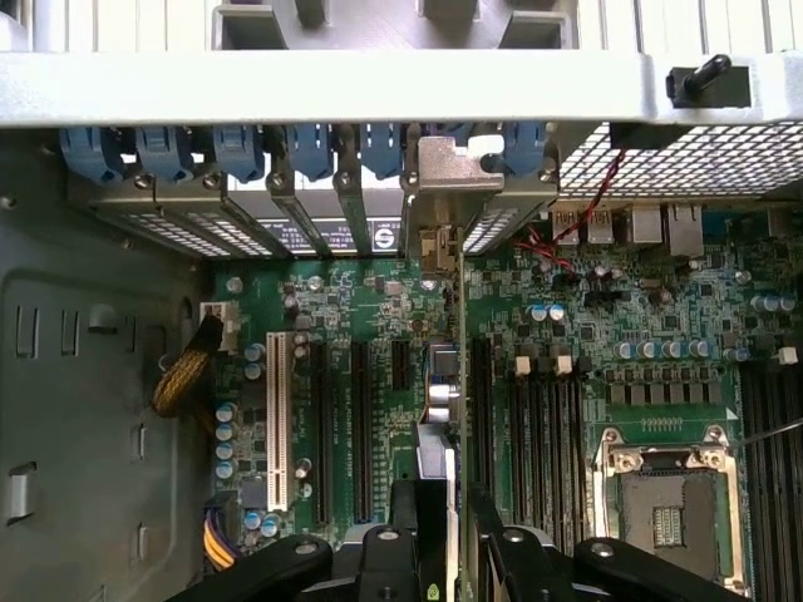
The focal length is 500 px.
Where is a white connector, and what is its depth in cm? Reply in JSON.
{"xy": [277, 415], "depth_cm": 24.2}
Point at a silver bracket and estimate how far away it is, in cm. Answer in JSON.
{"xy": [454, 176], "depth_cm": 14.1}
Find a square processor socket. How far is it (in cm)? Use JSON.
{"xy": [673, 501], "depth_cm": 25.2}
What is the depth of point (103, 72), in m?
0.106
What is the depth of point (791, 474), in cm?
25.7
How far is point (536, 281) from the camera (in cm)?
26.0
